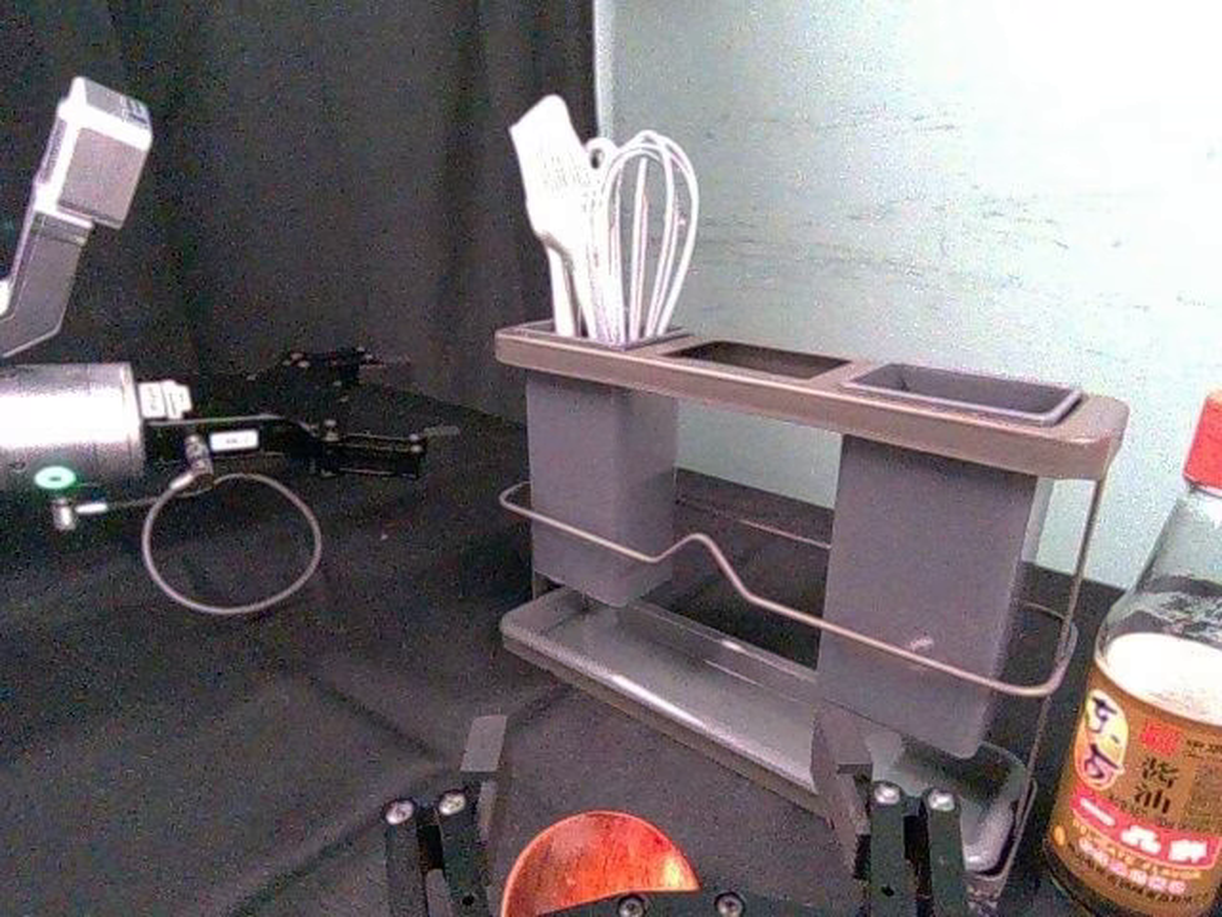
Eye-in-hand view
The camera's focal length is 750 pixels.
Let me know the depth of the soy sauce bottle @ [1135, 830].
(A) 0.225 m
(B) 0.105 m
A
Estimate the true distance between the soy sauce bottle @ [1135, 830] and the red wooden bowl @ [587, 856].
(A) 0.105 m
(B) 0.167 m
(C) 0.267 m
B
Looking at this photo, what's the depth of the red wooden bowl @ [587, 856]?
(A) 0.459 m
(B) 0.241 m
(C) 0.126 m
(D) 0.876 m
B
